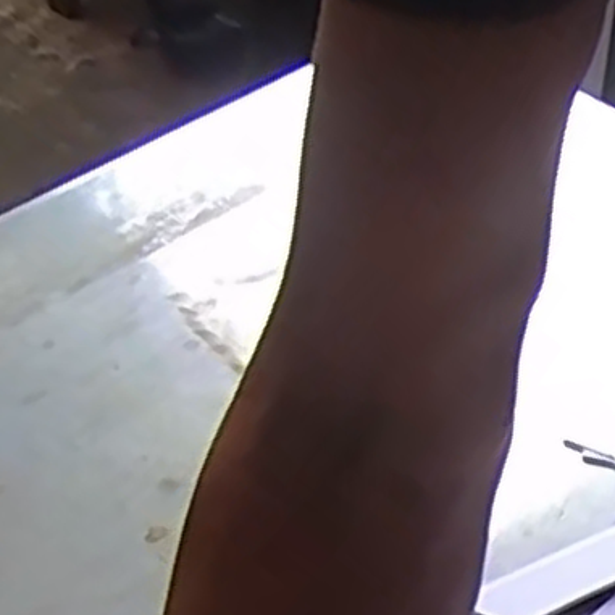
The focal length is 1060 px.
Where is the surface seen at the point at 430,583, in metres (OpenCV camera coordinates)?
(0.033, 0.074, 0.276)

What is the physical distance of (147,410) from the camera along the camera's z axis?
63.6 cm

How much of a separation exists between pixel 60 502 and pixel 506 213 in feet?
1.346

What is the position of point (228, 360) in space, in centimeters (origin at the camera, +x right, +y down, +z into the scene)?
(-4.7, 3.4, 65.8)

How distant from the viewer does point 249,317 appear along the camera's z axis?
0.680 meters

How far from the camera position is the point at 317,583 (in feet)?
0.871

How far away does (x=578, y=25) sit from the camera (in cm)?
24.5

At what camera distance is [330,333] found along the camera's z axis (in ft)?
0.899

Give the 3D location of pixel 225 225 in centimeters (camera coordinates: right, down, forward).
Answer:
(-5.5, -5.6, 77.0)

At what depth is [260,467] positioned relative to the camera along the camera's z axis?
0.887ft

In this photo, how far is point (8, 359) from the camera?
69.7cm

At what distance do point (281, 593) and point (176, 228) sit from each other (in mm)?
529

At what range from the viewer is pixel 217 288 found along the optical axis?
70.4 cm

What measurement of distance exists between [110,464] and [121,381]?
0.063 m

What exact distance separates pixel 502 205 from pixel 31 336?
0.504 metres

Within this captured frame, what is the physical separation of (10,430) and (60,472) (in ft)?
0.169

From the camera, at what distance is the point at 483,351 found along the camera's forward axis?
0.271 m
